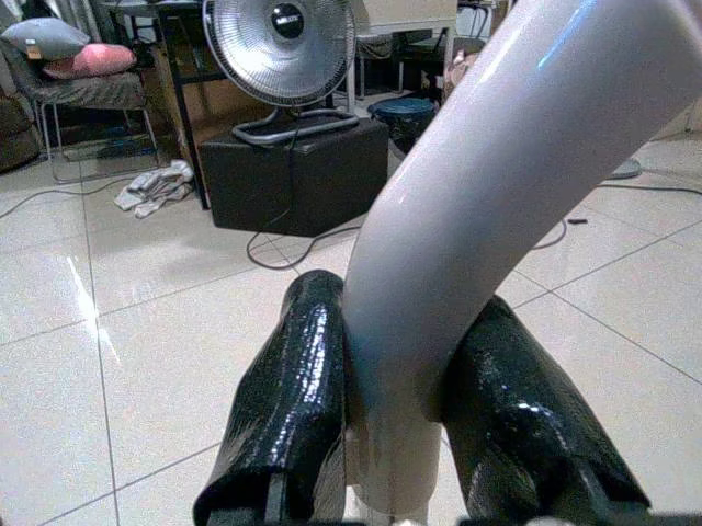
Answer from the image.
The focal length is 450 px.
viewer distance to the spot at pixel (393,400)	7.3 centimeters
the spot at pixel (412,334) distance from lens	6.5 centimeters
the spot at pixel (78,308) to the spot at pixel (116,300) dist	9.2 centimeters
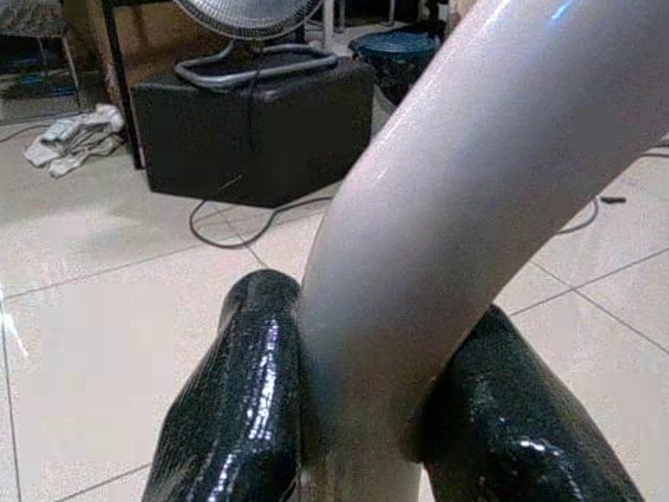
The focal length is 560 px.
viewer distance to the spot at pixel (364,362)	6.6 centimeters
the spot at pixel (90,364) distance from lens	94.8 centimeters
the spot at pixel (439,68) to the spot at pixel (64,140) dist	172.7 centimeters
